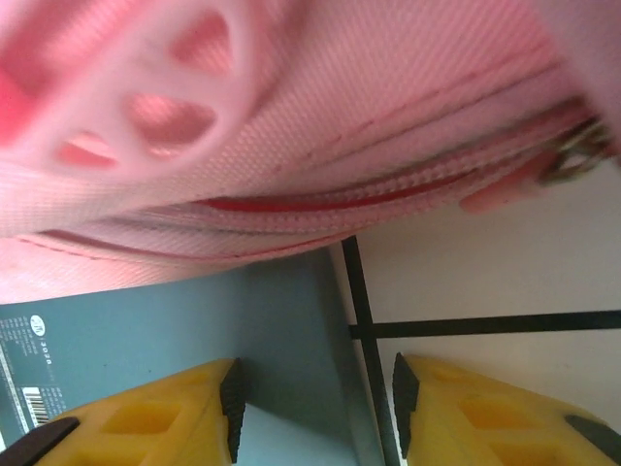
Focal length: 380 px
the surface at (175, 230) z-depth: 70 mm
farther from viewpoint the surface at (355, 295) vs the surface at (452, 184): the surface at (355, 295)
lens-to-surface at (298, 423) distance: 100 mm
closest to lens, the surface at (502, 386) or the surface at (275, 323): the surface at (502, 386)
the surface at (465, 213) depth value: 82 mm
